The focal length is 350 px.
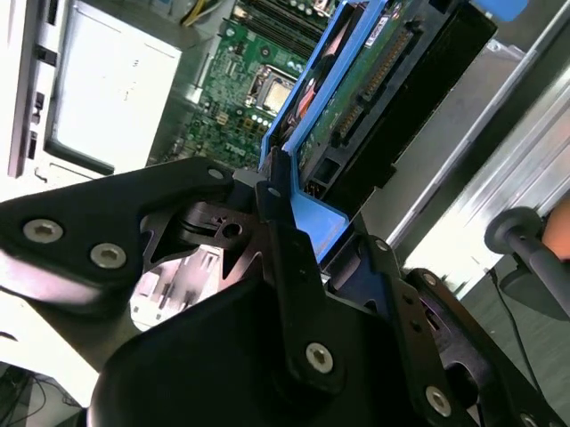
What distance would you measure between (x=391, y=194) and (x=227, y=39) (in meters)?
0.250

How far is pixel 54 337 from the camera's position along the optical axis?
0.203 feet

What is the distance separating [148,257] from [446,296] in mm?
92

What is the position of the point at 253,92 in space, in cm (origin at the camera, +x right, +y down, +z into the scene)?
(-3.6, -13.9, 41.2)

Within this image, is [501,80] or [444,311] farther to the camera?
[501,80]

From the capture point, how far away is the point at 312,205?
0.129 meters

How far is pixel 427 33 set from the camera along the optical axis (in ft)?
0.362

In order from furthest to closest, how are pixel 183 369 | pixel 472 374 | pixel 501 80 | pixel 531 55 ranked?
pixel 501 80 > pixel 531 55 > pixel 472 374 > pixel 183 369

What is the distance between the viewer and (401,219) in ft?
1.091

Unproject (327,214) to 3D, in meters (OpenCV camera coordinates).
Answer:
(0.016, 0.001, 0.131)

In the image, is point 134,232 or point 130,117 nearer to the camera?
point 134,232

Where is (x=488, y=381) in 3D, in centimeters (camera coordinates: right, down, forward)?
(5.2, 4.4, 8.9)

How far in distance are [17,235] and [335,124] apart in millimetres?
100

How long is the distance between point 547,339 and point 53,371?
7.913ft

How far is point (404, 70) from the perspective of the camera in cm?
11.5

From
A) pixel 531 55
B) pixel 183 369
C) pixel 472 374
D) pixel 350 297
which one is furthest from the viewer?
pixel 531 55

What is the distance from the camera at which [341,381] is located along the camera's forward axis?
6.3cm

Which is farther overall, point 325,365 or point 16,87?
point 16,87

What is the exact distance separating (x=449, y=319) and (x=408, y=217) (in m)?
0.232

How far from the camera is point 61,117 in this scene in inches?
11.19

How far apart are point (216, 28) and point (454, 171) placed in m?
0.292

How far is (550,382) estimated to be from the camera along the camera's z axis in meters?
2.052

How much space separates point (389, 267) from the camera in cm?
11.5
